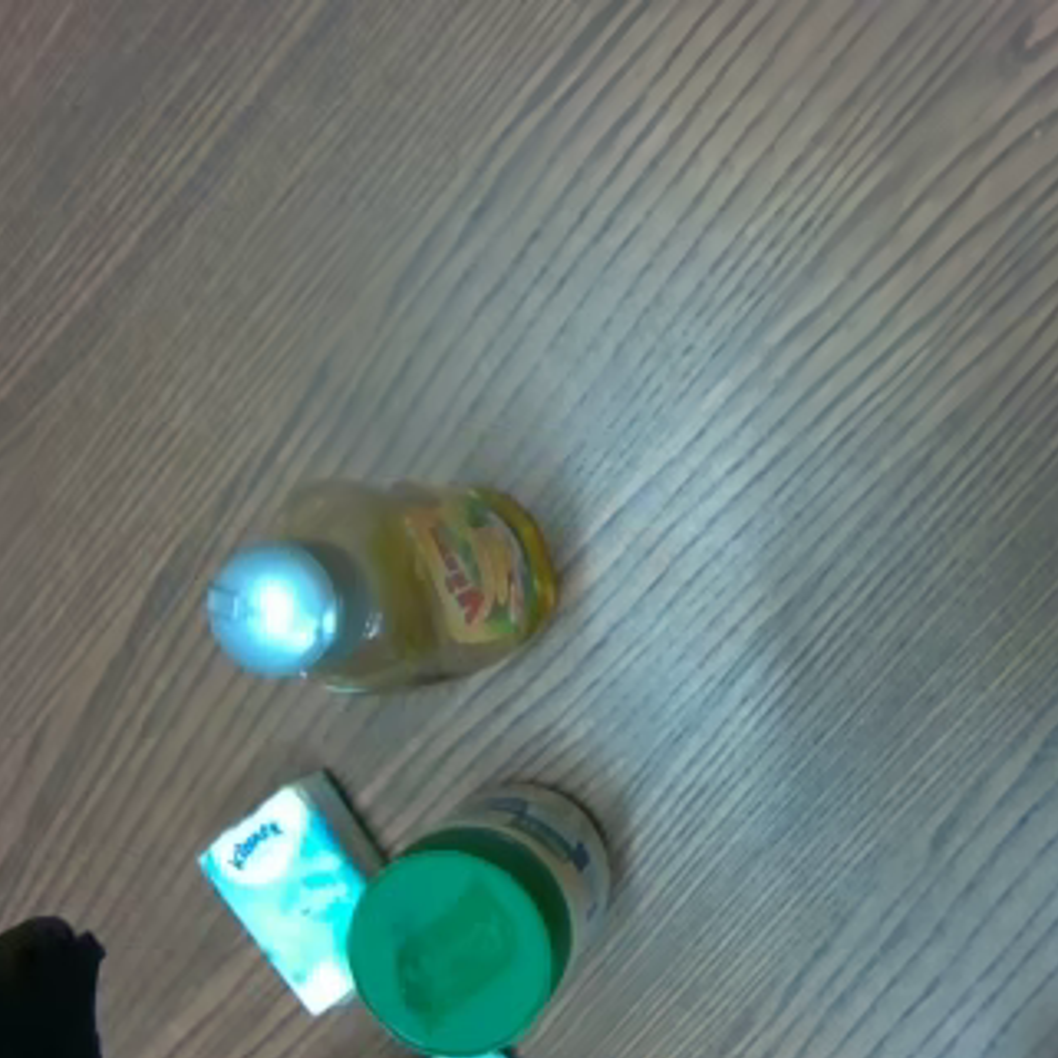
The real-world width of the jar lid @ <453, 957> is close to 6.4 cm.
